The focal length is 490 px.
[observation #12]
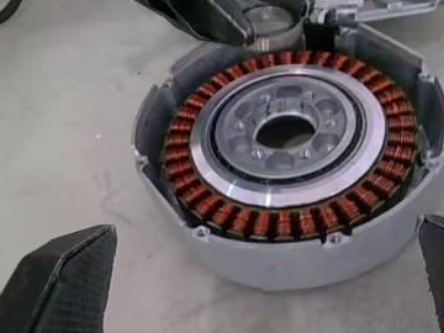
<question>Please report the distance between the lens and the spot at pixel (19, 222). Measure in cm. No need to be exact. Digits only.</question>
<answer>18</answer>
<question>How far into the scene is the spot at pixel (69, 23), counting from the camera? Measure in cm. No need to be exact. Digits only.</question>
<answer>26</answer>
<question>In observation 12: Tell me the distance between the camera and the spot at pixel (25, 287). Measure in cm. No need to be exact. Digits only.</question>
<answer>7</answer>
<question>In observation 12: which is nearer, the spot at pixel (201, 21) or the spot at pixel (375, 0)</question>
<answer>spot at pixel (201, 21)</answer>
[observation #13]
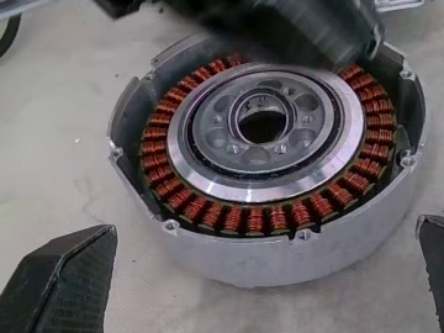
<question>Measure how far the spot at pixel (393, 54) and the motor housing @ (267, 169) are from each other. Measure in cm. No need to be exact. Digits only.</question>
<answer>6</answer>
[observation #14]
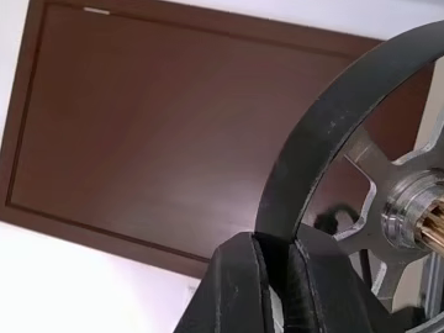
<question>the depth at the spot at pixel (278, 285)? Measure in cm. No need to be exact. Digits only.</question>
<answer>9</answer>
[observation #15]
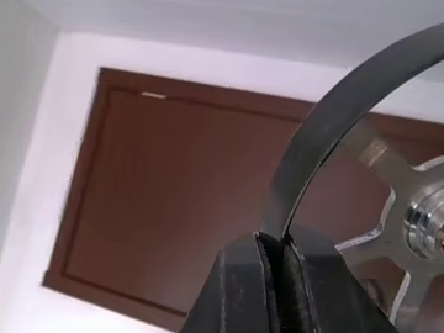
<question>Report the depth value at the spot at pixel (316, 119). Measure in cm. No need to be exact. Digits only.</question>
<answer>9</answer>
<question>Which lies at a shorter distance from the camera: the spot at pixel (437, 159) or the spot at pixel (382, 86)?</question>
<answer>spot at pixel (382, 86)</answer>
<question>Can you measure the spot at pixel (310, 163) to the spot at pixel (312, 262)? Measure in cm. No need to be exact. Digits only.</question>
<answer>2</answer>
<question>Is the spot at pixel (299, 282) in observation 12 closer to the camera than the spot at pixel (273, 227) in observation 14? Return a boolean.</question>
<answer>False</answer>
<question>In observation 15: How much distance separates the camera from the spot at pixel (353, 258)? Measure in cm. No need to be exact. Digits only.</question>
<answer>11</answer>
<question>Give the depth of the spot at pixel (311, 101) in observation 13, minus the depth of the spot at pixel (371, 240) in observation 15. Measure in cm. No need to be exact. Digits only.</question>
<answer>4</answer>
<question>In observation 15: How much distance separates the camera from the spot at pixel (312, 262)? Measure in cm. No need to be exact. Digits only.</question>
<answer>7</answer>
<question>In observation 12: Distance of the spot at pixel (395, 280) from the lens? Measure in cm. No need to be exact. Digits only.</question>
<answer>14</answer>
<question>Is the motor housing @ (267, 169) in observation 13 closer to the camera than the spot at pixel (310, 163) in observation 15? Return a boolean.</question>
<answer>False</answer>
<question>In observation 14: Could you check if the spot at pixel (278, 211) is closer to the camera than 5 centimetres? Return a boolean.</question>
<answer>False</answer>
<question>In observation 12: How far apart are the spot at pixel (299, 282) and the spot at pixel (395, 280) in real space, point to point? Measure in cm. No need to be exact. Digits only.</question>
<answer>3</answer>
